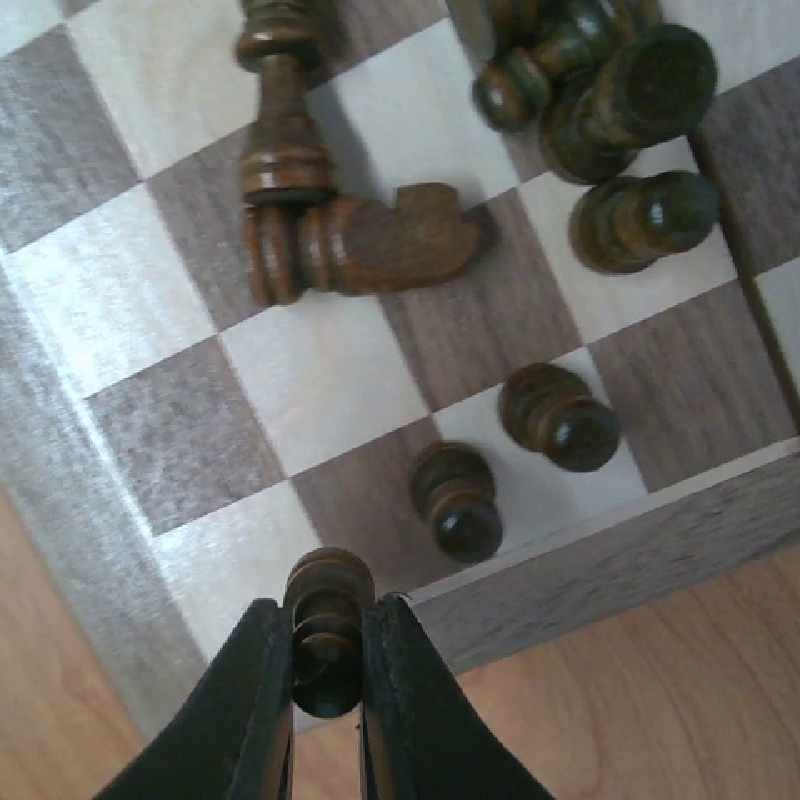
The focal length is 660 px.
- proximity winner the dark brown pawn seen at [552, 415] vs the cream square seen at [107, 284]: The dark brown pawn.
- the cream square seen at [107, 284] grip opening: 1.2 inches.
